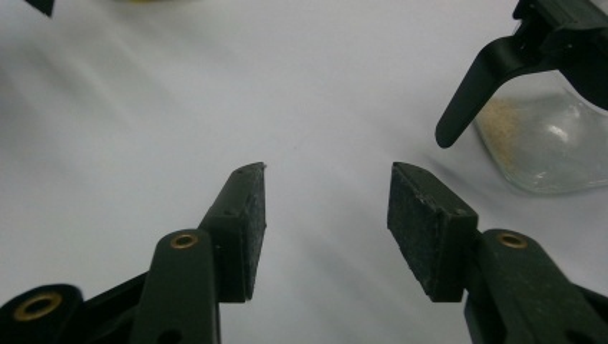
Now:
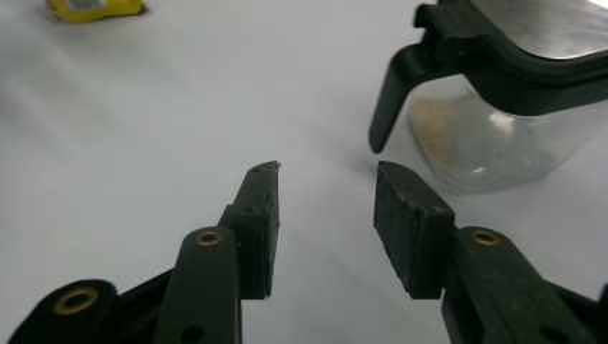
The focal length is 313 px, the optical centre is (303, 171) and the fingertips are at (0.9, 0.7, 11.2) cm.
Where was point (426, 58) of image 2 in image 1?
[522, 51]
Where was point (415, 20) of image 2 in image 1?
[514, 11]
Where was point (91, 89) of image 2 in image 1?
[147, 67]
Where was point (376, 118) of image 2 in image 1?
[449, 112]
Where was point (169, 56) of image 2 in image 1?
[227, 39]
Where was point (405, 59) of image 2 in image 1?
[497, 51]
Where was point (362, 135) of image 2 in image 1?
[428, 129]
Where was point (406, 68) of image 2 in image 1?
[498, 60]
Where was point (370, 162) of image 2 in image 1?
[432, 157]
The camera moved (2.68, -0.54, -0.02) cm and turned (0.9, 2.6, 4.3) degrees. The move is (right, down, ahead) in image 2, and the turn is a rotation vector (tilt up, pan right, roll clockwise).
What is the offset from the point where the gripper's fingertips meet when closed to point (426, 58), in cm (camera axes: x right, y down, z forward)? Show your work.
Same point in image 1: (522, 51)
Lens distortion: small
With the camera's turn undone = (522, 51) rotated by (-0.9, -2.6, -4.3) degrees = (491, 45)
Disparity in x = 491 − 426 = 65 px
Pixels from centre = 491 − 303 = 188 px
Depth = (focal length × move right − pixels from centre × move ahead) / disparity = (313 × 2.68 − 188 × (-0.02)) / 65 = (838.84 − (-3.76)) / 65 = 842.6 / 65 = 13.0 cm
Right of the camera = (x − centre x) × depth / focal length = (426 − 303) × 13.0 / 313 = 5.1 cm
Down from the camera = (y − centre y) × depth / focal length = (58 − 171) × 13.0 / 313 = -4.7 cm
Offset = (right, down, depth) − fingertips = (5.1, -4.7, 13.0) − (0.9, 0.7, 11.2) = (4.2, -5.4, 1.8) cm
Between the fingers? no
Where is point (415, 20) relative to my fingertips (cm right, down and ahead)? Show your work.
Same point in image 1: (514, 11)
Lens distortion: small
With the camera's turn undone = (514, 11) rotated by (-0.9, -2.6, -4.3) degrees = (481, 7)
Disparity in x = 481 − 415 = 66 px
Pixels from centre = 481 − 303 = 178 px
Depth = (focal length × move right − pixels from centre × move ahead) / disparity = (313 × 2.68 − 178 × (-0.02)) / 66 = (838.84 − (-3.56)) / 66 = 842.4 / 66 = 12.8 cm
Right of the camera = (x − centre x) × depth / focal length = (415 − 303) × 12.8 / 313 = 4.6 cm
Down from the camera = (y − centre y) × depth / focal length = (20 − 171) × 12.8 / 313 = -6.2 cm
Offset = (right, down, depth) − fingertips = (4.6, -6.2, 12.8) − (0.9, 0.7, 11.2) = (3.7, -6.9, 1.6) cm
Between the fingers? no
